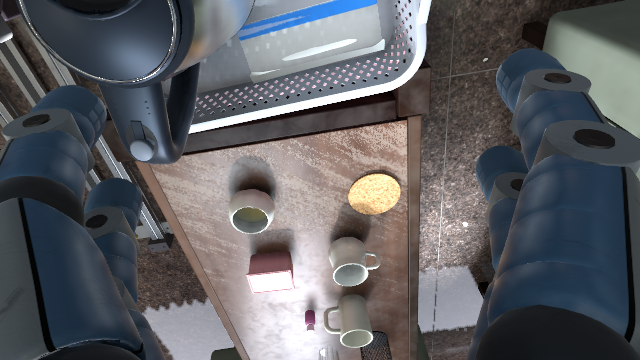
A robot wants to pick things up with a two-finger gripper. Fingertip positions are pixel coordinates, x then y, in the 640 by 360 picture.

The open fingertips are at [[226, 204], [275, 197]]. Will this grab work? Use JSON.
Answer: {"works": true}

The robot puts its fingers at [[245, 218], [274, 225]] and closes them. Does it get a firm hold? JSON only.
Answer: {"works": false, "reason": "finger_hits_object"}

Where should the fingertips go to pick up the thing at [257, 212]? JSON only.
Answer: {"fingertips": [[228, 198], [276, 204]]}

